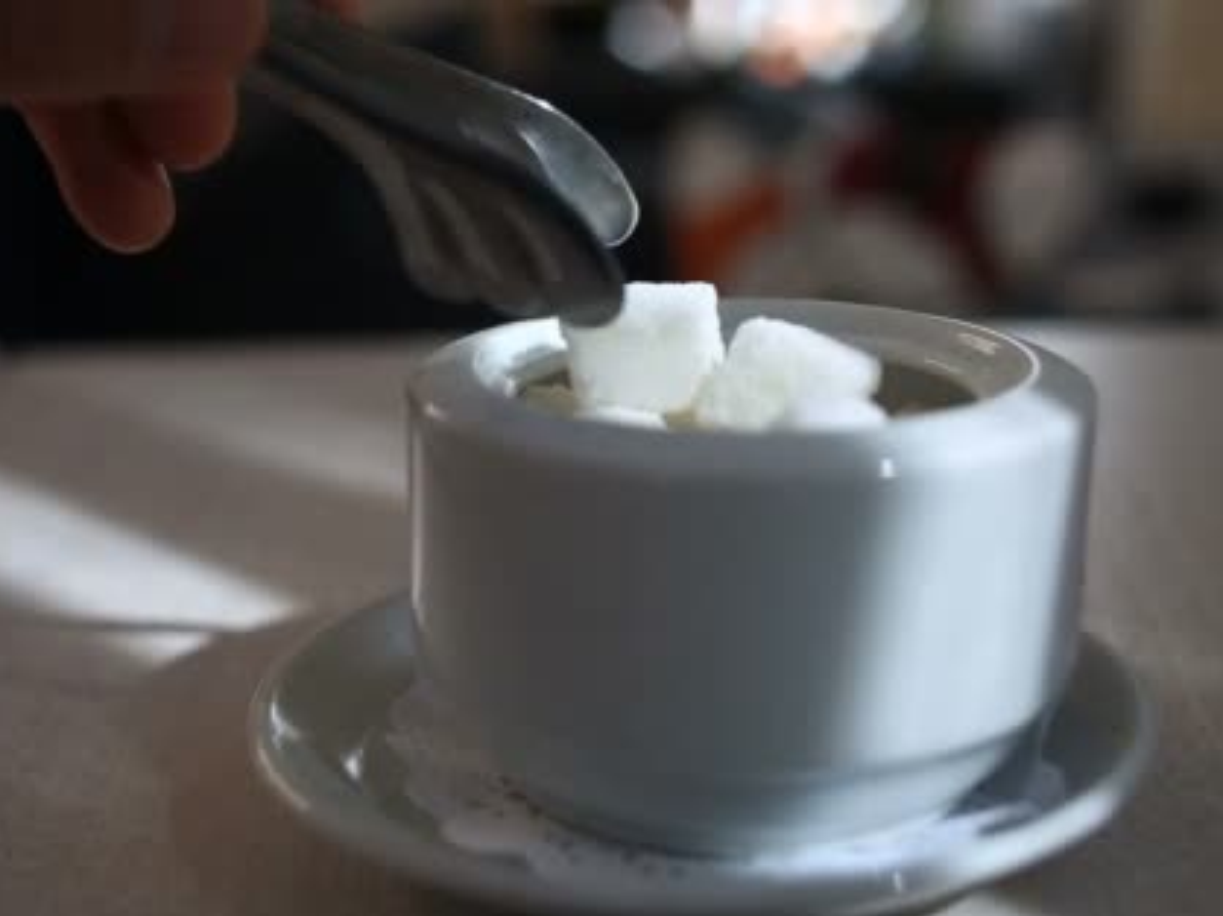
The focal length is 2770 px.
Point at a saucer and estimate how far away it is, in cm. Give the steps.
Pixel: (618, 888)
Edge pixels: (258, 765), (1110, 817)
Apparent size = sqrt((1110 - 258)**2 + (817 - 765)**2) = 854 px
Actual size ~ 11.9 cm
Depth = focal length * actual size / apparent size = 2770 * 11.9 / 854 = 38.6 cm
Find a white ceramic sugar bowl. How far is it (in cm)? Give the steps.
Pixel: (750, 583)
Edge pixels: (416, 607), (1078, 566)
Apparent size = sqrt((1078 - 416)**2 + (607 - 566)**2) = 663 px
Actual size ~ 8.7 cm
Depth = focal length * actual size / apparent size = 2770 * 8.7 / 663 = 36.3 cm
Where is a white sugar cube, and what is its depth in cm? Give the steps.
Pixel: (782, 376)
Edge pixels: (700, 396), (876, 358)
Apparent size = sqrt((876 - 700)**2 + (396 - 358)**2) = 180 px
Actual size ~ 2.5 cm
Depth = focal length * actual size / apparent size = 2770 * 2.5 / 180 = 38.5 cm
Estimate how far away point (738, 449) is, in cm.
35.5
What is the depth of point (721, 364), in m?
0.41
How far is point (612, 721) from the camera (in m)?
0.37
